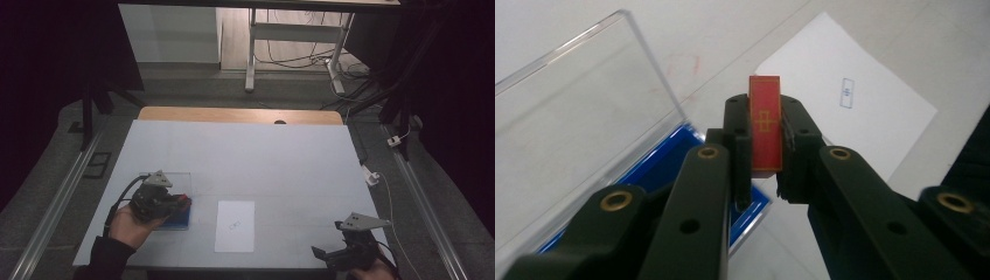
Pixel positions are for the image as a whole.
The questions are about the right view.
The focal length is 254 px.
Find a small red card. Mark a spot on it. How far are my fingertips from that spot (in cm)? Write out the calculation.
Where the fingertips would meet: pixel (753, 128), depth ≈ 10.8 cm
Small red card: pixel (764, 124), depth ≈ 10.1 cm
Ahead = object depth − fingertip depth = 10.1 − 10.8 = -0.7 cm
Right of the fingertips ≈ 0.4 cm
Down from the fingertips ≈ -0.2 cm
Straight-line distance = √(ahead² + right² + down²) = √((-0.7)² + 0.4² + (-0.2)²) = 0.8 cm
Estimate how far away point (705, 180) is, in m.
0.068
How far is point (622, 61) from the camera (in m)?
0.212
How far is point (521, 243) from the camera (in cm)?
16.0
